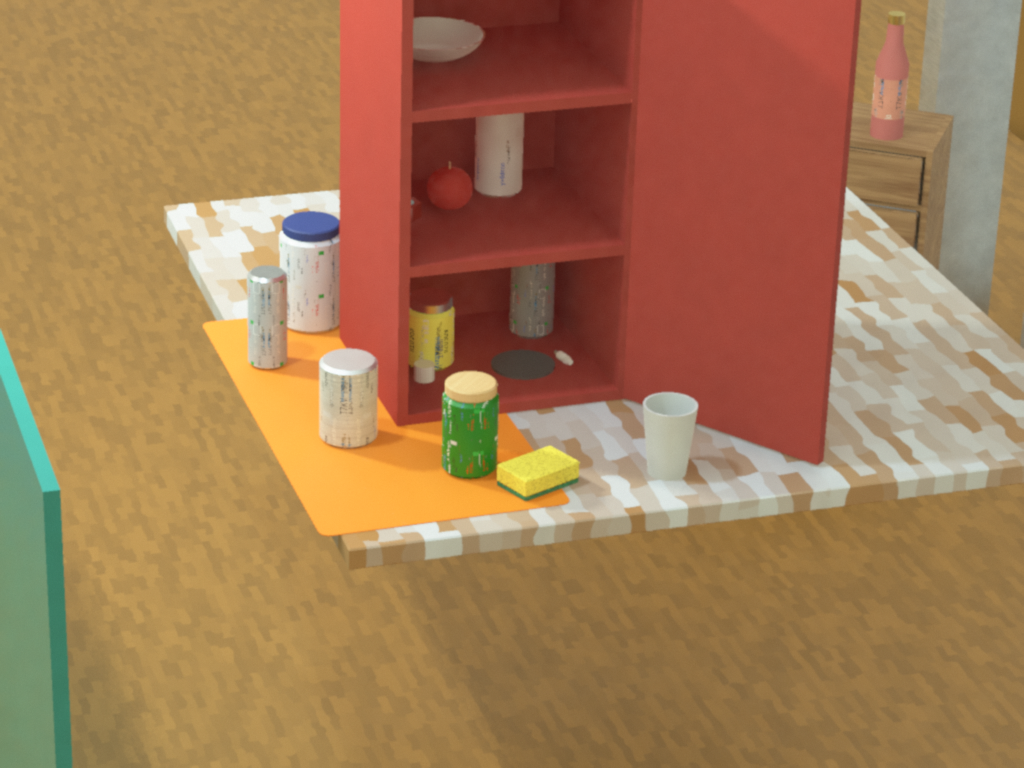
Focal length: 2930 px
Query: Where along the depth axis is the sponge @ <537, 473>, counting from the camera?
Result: 3.61 m.
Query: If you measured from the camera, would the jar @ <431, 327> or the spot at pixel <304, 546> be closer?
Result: The jar @ <431, 327>.
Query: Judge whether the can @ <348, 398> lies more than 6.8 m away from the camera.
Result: Nope.
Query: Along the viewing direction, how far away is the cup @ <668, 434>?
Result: 3.64 m.
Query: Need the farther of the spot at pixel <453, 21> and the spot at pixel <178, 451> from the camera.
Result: The spot at pixel <178, 451>.
